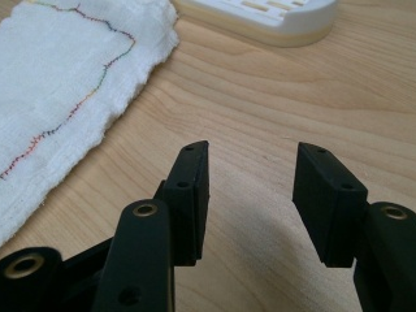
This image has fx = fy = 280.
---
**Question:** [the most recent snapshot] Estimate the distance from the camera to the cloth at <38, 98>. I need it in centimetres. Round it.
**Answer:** Roughly 17 cm

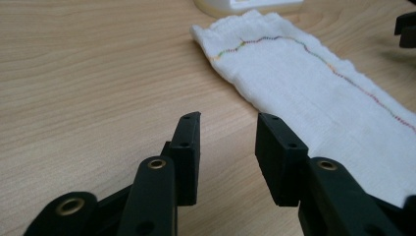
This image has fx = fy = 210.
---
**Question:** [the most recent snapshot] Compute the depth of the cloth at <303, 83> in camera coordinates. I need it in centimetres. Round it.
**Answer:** Roughly 19 cm

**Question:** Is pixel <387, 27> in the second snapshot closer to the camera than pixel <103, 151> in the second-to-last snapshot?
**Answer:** No

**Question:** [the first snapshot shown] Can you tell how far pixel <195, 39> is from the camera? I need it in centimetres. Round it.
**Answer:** Roughly 20 cm

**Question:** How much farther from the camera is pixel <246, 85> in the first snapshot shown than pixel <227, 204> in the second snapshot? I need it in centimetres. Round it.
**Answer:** 5 cm

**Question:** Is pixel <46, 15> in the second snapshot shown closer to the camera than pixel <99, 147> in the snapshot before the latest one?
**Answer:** No

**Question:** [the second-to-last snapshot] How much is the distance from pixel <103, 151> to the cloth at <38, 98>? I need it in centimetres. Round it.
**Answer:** Roughly 6 cm

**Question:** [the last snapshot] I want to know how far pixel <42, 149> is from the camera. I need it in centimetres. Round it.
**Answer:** Roughly 12 cm

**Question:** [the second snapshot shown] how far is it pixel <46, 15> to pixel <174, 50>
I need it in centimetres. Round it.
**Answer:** Roughly 12 cm

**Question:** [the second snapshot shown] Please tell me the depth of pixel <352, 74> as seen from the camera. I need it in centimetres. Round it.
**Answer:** Roughly 21 cm

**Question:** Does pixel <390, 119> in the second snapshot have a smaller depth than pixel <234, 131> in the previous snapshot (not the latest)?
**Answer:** No

